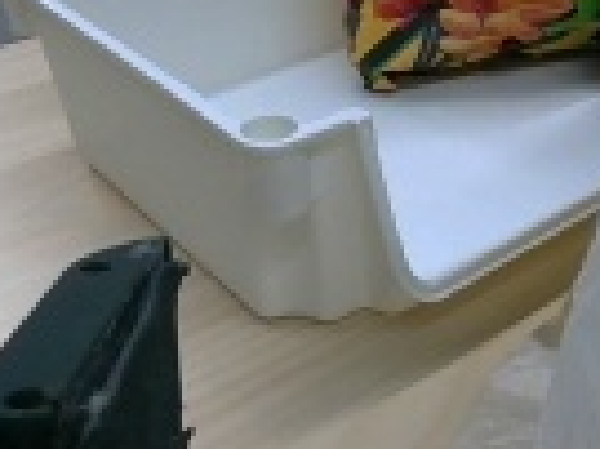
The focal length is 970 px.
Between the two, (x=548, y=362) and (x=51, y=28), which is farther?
(x=51, y=28)

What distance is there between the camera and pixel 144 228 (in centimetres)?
36.6

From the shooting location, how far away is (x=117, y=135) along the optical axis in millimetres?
348

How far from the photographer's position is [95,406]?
74mm

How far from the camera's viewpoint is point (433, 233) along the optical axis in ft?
1.136

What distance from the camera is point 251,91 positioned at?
446 mm

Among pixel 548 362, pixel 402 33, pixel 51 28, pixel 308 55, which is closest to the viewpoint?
pixel 548 362

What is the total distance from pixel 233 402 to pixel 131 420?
0.689 ft

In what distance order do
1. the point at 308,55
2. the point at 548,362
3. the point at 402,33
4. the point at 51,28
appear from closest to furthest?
the point at 548,362 < the point at 51,28 < the point at 402,33 < the point at 308,55

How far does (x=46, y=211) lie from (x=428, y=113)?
0.539ft

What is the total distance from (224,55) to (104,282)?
14.13 inches

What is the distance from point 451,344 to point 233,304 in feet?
0.243

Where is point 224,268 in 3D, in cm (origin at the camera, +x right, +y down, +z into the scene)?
(-2.4, 1.5, 32.0)

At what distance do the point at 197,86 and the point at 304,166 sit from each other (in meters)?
0.189

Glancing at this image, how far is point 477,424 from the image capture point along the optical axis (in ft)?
0.898

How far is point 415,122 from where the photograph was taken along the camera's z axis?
16.24 inches

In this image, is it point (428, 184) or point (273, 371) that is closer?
point (273, 371)

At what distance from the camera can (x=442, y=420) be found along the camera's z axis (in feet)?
0.904

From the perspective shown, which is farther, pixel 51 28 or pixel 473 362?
pixel 51 28

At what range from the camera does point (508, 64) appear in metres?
0.435

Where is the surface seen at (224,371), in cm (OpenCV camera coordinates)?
(-2.3, 4.5, 30.0)

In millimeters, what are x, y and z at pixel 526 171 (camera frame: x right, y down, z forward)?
(90, -21, 377)

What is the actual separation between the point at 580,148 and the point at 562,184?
1.08 inches
